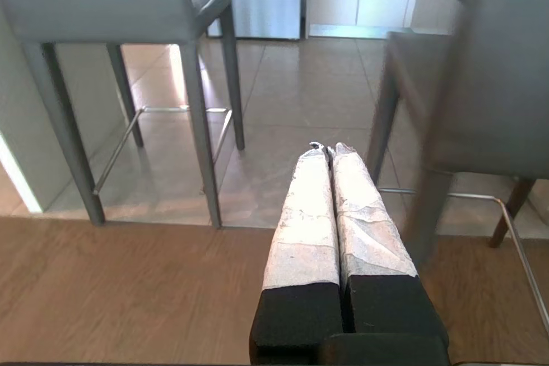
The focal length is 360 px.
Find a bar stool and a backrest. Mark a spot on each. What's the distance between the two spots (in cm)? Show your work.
Bar stool: at (111, 8), depth ~ 68.3 cm
Backrest: at (66, 7), depth ~ 68.0 cm
Offset across the image ~ 8.5 cm
Depth offset = 68.3 - 68.0 = 0.3 cm
Straight-line distance = sqrt(offset across the image**2 + depth offset**2) = sqrt(8.5**2 + 0.3**2) = 8.5 cm
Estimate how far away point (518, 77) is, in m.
0.338
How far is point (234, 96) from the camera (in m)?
1.217
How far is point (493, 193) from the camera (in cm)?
120.1
